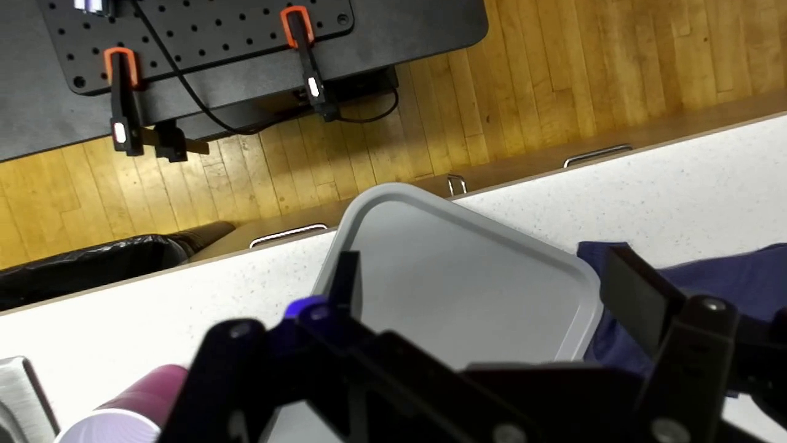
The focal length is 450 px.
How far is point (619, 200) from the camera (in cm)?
50.4
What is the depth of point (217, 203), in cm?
132.5
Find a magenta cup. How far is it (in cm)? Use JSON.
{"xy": [126, 420], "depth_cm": 37.1}
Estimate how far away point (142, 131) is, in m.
0.49
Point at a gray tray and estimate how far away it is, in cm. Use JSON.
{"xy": [482, 293], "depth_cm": 49.6}
